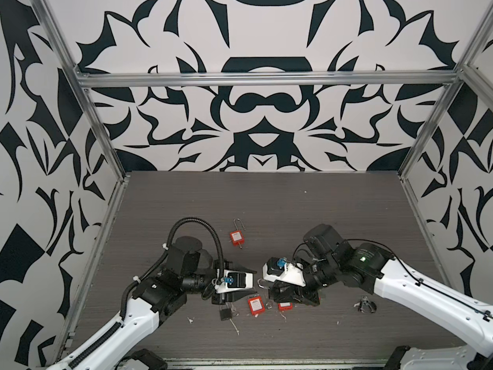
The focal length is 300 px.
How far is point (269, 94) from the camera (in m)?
1.03
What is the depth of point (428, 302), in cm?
47.5
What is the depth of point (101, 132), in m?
1.10
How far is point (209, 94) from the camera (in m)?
1.03
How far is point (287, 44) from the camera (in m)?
0.90
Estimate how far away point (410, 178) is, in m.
1.27
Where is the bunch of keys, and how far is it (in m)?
(364, 302), 0.885 m
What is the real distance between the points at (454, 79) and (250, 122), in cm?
67.8
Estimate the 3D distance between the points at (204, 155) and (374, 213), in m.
0.71
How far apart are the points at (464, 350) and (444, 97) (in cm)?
82.6
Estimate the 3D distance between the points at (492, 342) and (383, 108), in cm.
86.0
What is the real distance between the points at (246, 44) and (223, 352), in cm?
88.7
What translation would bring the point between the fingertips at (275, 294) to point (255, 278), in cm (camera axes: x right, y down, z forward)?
-5.0, -6.4, -10.3
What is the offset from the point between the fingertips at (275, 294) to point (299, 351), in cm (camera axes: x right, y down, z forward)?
7.3, 18.0, 8.4
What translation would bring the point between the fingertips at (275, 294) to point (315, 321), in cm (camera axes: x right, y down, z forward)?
12.8, 11.8, 13.4
